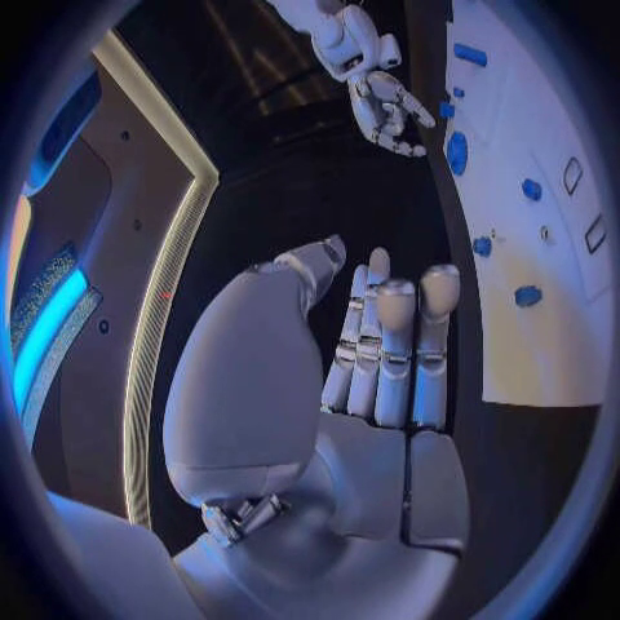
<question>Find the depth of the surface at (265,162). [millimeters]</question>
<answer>1172 mm</answer>
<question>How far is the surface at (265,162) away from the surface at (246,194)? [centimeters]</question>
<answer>29.4 cm</answer>
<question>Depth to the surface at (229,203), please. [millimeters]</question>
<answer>1175 mm</answer>
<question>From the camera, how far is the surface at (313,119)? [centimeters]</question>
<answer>103.2 cm</answer>
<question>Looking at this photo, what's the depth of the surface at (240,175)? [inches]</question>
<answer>49.8 in</answer>
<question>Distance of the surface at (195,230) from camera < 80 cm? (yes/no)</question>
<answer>No</answer>
